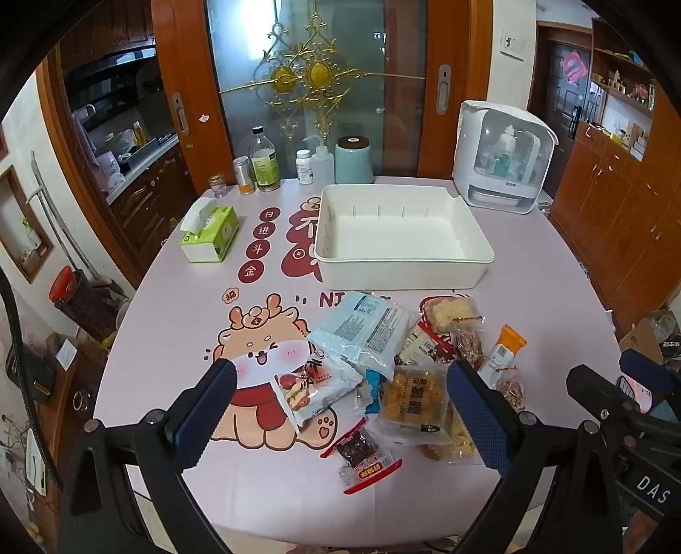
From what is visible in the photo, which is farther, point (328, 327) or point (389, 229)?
point (389, 229)

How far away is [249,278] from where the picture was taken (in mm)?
506

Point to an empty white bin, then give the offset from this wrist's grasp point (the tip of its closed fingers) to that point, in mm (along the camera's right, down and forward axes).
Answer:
[400,272], offset (103, -61, 296)

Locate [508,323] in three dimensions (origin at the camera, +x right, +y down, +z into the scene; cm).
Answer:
(31.6, 6.3, 41.0)

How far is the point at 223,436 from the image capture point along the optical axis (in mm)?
311

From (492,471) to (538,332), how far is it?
0.277m

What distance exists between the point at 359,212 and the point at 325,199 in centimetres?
9.9

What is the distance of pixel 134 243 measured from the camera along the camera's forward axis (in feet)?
3.749

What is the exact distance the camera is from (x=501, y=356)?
352 mm

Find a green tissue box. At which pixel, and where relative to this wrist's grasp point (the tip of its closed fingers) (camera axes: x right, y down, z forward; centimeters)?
(210, 234), offset (-27.2, -15.1, 37.3)

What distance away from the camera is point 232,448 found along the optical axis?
0.300 m

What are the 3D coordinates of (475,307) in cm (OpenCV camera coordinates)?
(24.9, 3.4, 43.2)

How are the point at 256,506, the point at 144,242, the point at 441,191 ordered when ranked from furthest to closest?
the point at 144,242, the point at 441,191, the point at 256,506

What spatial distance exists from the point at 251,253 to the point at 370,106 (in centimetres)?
53.7

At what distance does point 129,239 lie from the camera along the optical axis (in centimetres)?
108.9

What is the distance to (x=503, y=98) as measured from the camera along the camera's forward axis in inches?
19.95

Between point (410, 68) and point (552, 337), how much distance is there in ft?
2.473

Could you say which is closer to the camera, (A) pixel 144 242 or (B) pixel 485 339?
(B) pixel 485 339

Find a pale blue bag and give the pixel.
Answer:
[366, 328]

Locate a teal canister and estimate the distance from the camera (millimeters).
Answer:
[353, 160], 636 millimeters

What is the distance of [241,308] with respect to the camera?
458mm

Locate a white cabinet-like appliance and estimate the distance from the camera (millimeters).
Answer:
[502, 157], 529 millimeters

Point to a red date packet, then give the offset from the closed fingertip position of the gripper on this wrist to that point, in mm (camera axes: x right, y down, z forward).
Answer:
[361, 454], offset (29, 173, 153)
